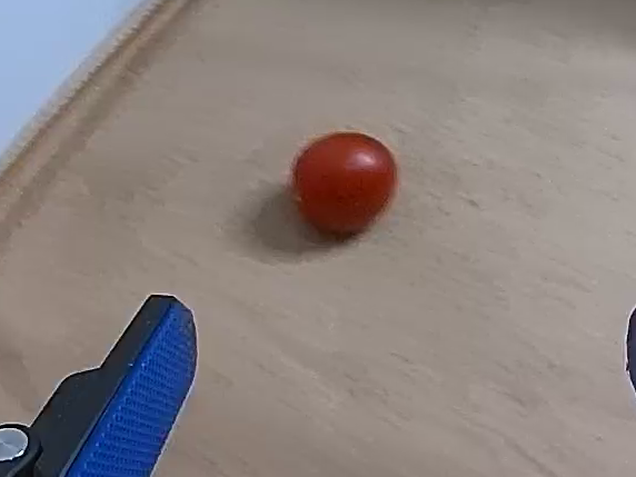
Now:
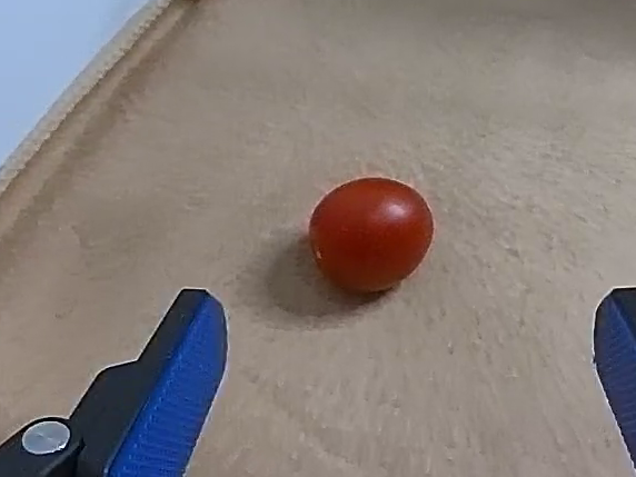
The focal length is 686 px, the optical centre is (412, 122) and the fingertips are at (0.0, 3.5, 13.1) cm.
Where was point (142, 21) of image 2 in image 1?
[149, 5]
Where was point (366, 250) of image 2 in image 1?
[339, 195]
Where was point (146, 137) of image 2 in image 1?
[149, 103]
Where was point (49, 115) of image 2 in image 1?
[66, 83]
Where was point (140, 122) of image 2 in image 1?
[145, 90]
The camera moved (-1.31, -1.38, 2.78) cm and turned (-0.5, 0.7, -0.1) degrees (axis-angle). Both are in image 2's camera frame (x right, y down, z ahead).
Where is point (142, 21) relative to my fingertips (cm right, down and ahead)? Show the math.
In image 1: (149, 5)
Lens distortion: too large to triangulate
Depth by eye: about 23.0 cm
Right of the camera: about -9.6 cm
Down from the camera: about -3.6 cm
From the fingertips = (right, down, depth) - fingertips = (-9.6, -3.6, 23.0) - (0.0, 3.5, 13.1) = (-9.6, -7.1, 9.9) cm
If I closed now, would that point be between the fingertips? no
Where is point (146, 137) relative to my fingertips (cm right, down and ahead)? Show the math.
In image 1: (149, 103)
Lens distortion: noticeable, but triangulation still works here
With the camera's turn undone = (149, 103) rotated by (0.5, -0.7, 0.1) degrees = (139, 96)
Disparity in y = 96 - 137 = -41 px
Pixels from centre = 96 - 122 = -26 px
Depth = (focal length * move down - pixels from centre * move ahead) / disparity = (686 * (-1.38) - (-26) * 2.78) / (-41) = (-946.68 - (-72.28)) / (-41) = -874.4 / (-41) = 21.3 cm
Right of the camera: about -8.7 cm
Down from the camera: about 0.5 cm
From the fingertips = (right, down, depth) - fingertips = (-8.7, 0.5, 21.3) - (0.0, 3.5, 13.1) = (-8.7, -3.0, 8.2) cm
If I closed now, would that point be between the fingertips? no
